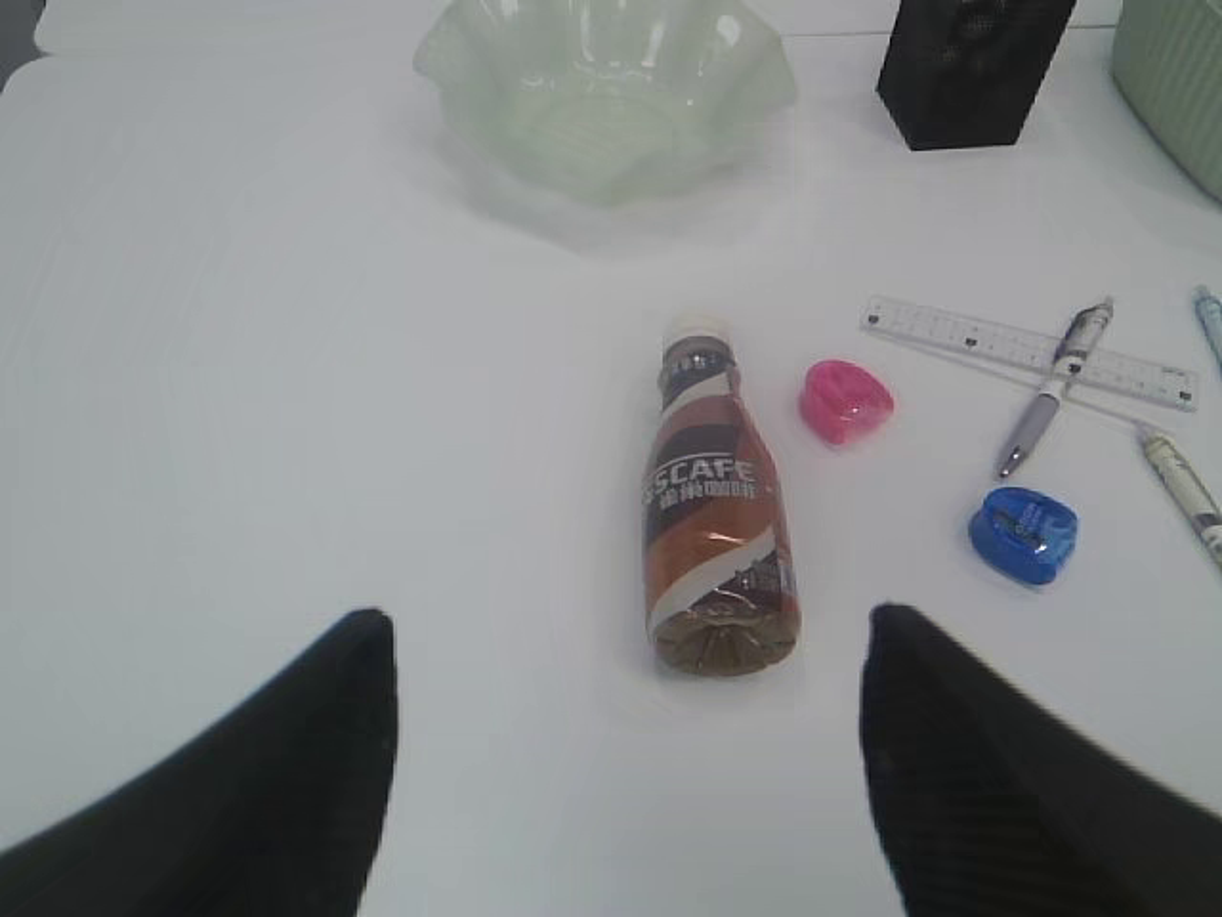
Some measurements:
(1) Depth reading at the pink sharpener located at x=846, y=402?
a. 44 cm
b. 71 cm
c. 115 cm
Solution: a. 44 cm
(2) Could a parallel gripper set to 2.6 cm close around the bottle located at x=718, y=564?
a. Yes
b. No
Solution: b. No
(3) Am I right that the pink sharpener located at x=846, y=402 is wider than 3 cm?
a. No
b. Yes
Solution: b. Yes
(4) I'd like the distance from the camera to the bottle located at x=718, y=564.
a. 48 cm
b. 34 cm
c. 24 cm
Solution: b. 34 cm
